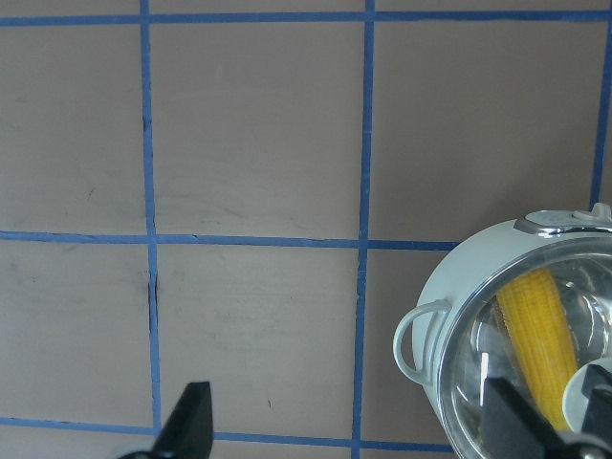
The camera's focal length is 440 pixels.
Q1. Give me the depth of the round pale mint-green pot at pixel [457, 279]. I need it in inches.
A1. 15.2 in.

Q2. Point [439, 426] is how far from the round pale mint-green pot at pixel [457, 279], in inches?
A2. 8.7 in.

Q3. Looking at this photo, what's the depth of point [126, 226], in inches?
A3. 19.9 in.

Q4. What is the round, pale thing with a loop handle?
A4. A pot with a clear lid

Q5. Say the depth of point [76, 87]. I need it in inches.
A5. 19.2 in.

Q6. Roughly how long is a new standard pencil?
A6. About 19 cm

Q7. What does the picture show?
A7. A pale pot with a clear lid and something yellow inside sits on a tiled surface, with dark gripper fingers at the bottom edge.

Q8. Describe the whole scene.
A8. A grey-beige tiled surface with blue grid lines fills most of the view. At the lower right is a pale pot with a see-through lid, and a yellow item is visible through it. Dark, blurry gripper fingers show along the bottom edge.

